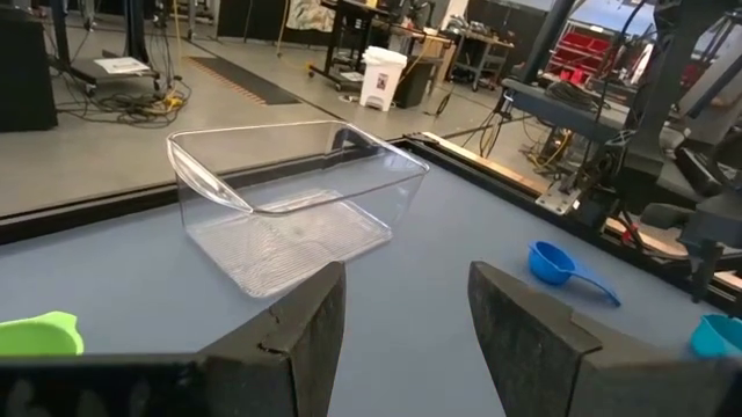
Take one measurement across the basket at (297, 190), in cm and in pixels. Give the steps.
Actual size ≈ 25.3 cm
Edges: (182, 218), (413, 198)
Size in pixels = sqrt((413 - 182)^2 + (218 - 198)^2) = 232 px
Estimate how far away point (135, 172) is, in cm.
207.6
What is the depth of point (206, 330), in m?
0.301
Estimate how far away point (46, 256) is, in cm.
31.9
